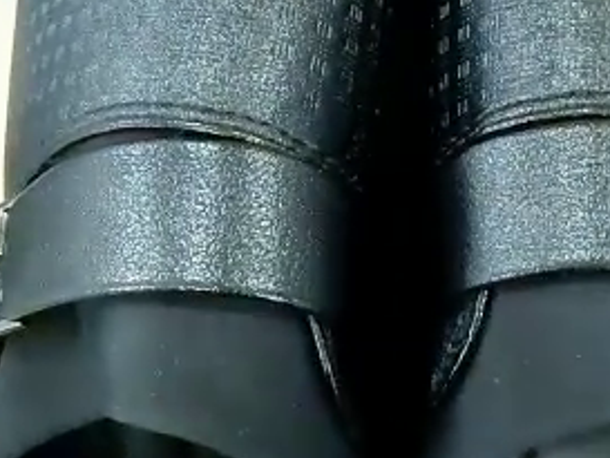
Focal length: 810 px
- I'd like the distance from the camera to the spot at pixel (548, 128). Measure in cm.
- 10.8 cm
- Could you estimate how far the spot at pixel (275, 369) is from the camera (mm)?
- 106 mm
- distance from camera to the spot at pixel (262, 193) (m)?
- 0.110 m
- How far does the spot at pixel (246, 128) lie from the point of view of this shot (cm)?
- 11.2 cm
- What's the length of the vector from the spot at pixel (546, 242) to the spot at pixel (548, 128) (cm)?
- 1.7 cm
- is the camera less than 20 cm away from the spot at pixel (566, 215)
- Yes
